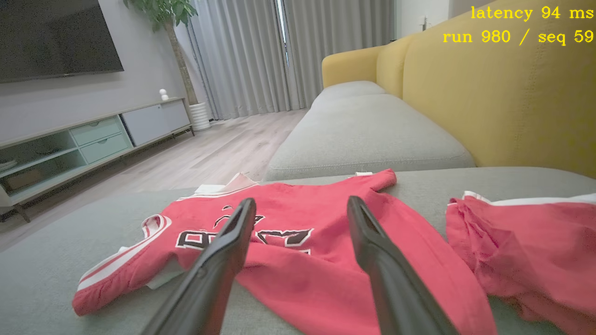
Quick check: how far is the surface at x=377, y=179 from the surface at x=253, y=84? 145.3 in.
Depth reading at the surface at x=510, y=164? 19.7 in.
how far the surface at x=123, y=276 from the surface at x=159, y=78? 135.2 in.
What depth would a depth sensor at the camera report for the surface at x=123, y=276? 9.3 in.
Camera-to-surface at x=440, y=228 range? 10.3 in.
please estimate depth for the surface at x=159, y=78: 113.8 in.
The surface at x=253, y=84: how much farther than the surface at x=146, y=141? 52.8 in.
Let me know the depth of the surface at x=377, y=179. 14.3 in.
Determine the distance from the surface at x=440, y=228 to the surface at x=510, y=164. 15.8 in.
